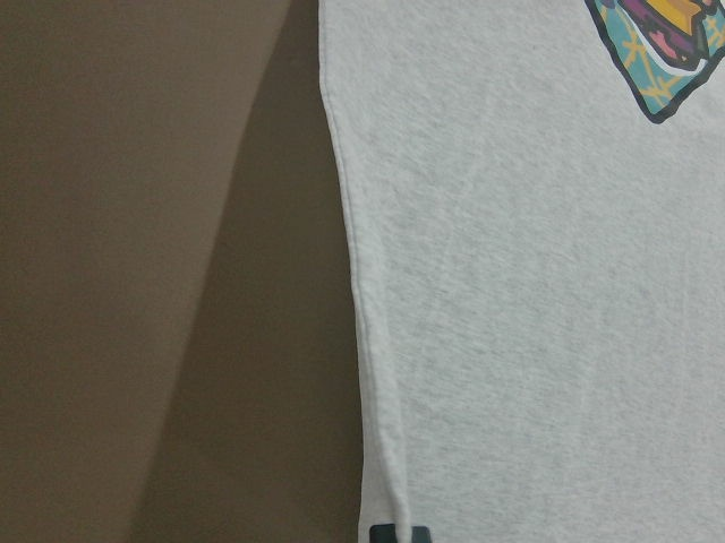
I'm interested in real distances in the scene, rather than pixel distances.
Measure pixel (272,324) to pixel (341,43), straight line.
15.1 cm.
Where along the depth axis is pixel (681,167), counting from the camera?
39.4 cm.
how about pixel (272,324), is it farther than 10 cm from the camera
Yes or no?
Yes.
In this image, is pixel (634,248) over 20 cm away from the camera? Yes or no?
Yes.
Give the range difference of pixel (341,43) relative to pixel (60,352).
7.5 cm.
